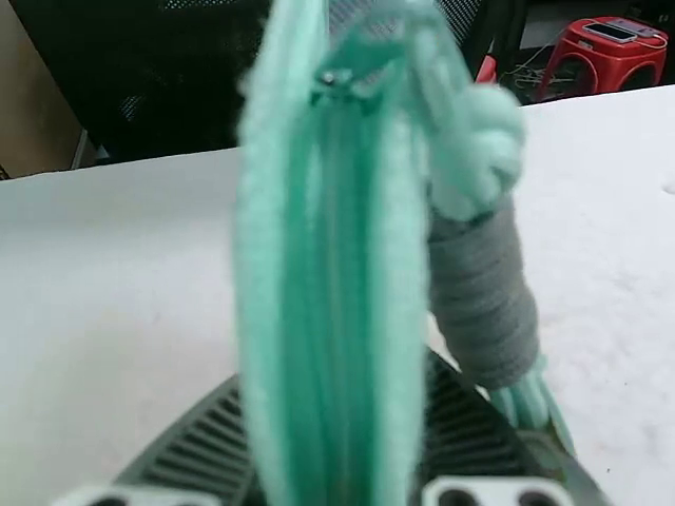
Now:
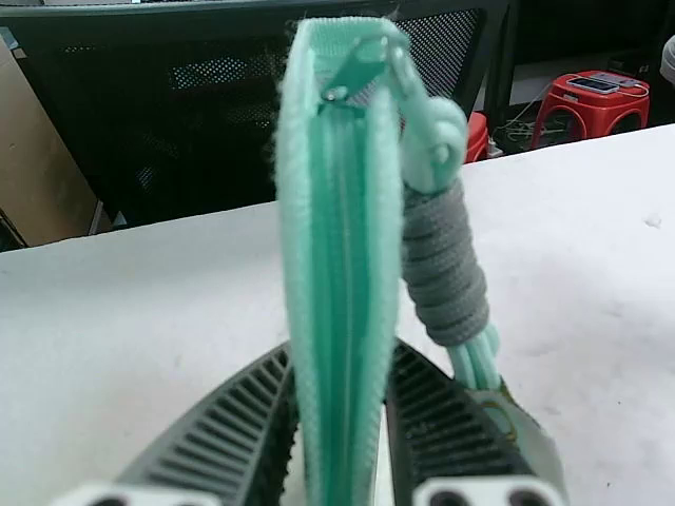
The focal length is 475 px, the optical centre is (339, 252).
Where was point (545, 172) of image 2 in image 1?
[561, 127]
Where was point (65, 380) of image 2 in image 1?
[39, 329]
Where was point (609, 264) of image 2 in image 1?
[623, 232]
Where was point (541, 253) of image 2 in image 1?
[552, 217]
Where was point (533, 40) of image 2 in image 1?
out of view
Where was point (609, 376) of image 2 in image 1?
[616, 354]
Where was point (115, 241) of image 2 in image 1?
[94, 179]
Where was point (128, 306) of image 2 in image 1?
[107, 251]
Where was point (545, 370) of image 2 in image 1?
[550, 344]
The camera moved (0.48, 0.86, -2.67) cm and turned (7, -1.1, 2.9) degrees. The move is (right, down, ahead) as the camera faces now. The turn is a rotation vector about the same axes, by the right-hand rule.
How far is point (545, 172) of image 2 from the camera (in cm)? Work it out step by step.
Match in image 1: (561, 127)
Lens distortion: small
Corrected for the turn = (561, 127) rotated by (-7, 1.1, -2.9) degrees = (561, 176)
Disparity in x = 561 - 545 = 16 px
Pixels from centre = 561 - 339 = 222 px
Depth = (focal length × move right - pixels from centre × move ahead) / disparity = (475 × 0.48 - 222 × (-2.67)) / 16 = (228 - (-592.74)) / 16 = 820.74 / 16 = 51.3 cm
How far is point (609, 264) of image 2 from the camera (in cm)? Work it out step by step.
Match in image 1: (623, 232)
Lens distortion: small
Corrected for the turn = (623, 232) rotated by (-7, 1.1, -2.9) degrees = (636, 275)
Disparity in x = 636 - 609 = 27 px
Pixels from centre = 636 - 339 = 297 px
Depth = (focal length × move right - pixels from centre × move ahead) / disparity = (475 × 0.48 - 297 × (-2.67)) / 27 = (228 - (-792.99)) / 27 = 1020.99 / 27 = 37.8 cm
